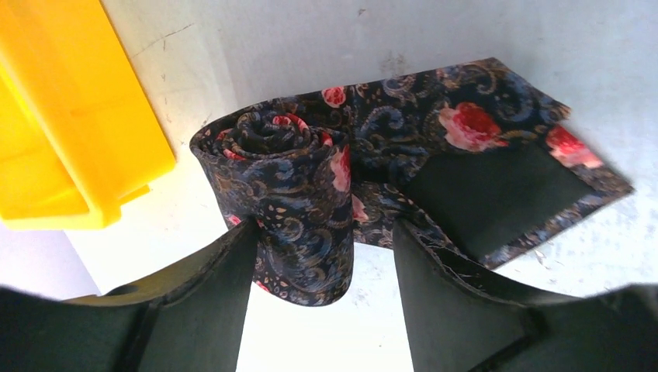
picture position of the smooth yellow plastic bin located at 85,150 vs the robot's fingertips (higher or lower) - Higher.
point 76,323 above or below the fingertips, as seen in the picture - Below.
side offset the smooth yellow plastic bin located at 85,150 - 12.4 cm to the left.
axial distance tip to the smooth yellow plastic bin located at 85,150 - 4.2 cm.
